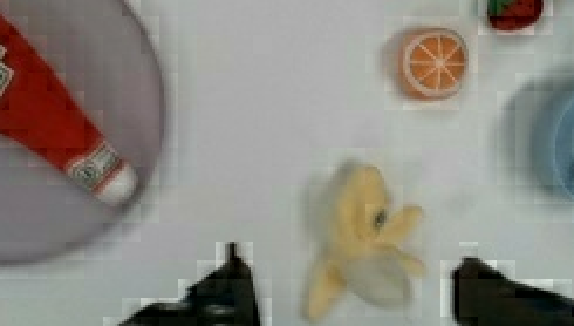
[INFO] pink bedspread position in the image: no pink bedspread in this image
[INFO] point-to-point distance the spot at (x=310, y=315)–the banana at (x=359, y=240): 6.8 centimetres
